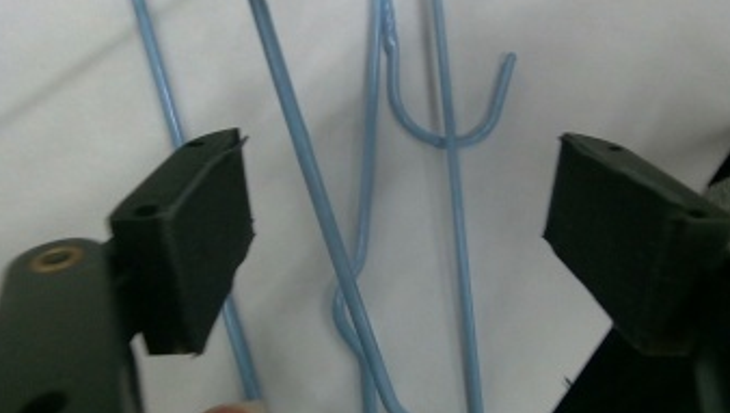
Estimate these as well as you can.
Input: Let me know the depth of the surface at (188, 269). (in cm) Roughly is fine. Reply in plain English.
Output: I'd estimate 8 centimeters.
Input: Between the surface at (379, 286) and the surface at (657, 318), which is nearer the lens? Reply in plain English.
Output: The nearer one is the surface at (657, 318).
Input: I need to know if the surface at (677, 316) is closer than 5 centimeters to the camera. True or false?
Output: false
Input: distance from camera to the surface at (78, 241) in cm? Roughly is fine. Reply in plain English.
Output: Roughly 8 centimeters.
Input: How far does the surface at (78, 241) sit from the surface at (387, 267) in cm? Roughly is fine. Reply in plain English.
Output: 11 centimeters or so.
